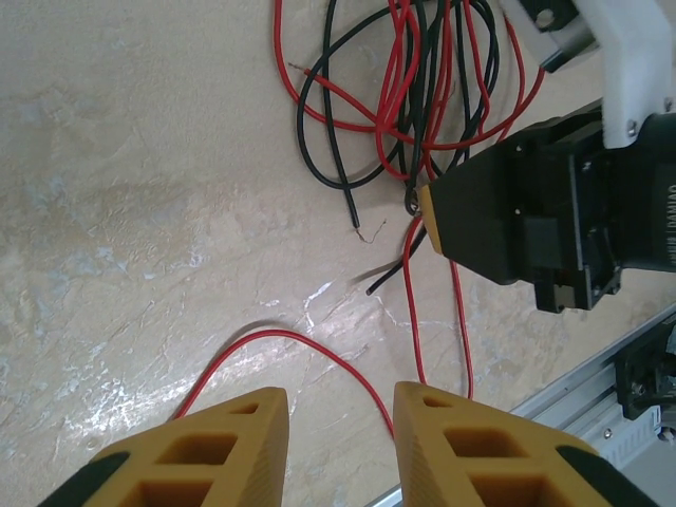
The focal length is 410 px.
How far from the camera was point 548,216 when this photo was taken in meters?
0.14

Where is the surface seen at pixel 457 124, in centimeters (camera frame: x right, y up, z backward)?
(7.9, 8.1, -26.1)

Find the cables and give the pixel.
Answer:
(406, 100)

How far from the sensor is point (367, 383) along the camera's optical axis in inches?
9.58

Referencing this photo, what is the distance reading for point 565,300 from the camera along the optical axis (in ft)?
0.49

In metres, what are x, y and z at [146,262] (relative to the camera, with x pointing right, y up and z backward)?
(-0.084, -0.005, -0.183)

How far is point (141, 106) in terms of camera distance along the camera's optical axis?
0.18 metres

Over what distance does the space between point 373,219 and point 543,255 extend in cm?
10.9

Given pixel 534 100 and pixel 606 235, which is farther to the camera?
pixel 534 100

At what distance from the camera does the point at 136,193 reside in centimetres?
17.8

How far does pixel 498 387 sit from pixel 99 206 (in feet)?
0.93

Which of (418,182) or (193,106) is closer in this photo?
(193,106)

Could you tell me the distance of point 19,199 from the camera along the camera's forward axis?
0.522ft

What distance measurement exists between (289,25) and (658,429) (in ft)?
1.71

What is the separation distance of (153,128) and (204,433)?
0.489ft

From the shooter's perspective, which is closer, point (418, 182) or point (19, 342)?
point (19, 342)

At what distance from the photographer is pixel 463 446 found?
72 mm

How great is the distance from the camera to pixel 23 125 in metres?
0.16
